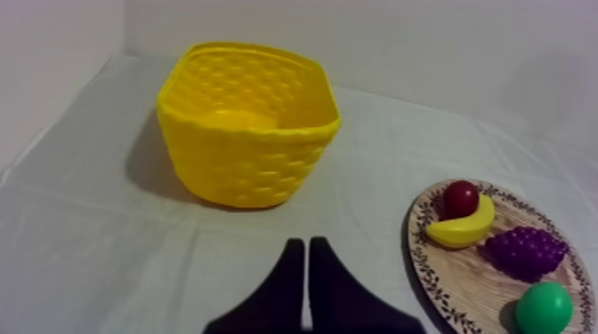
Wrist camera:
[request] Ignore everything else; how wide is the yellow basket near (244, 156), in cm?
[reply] Something like 17.3 centimeters.
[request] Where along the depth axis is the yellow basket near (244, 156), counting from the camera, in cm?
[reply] Depth: 31.9 centimeters.
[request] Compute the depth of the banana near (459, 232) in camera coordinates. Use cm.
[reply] Depth: 37.2 centimeters.
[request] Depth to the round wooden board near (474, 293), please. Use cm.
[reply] I'd estimate 34.0 centimeters.
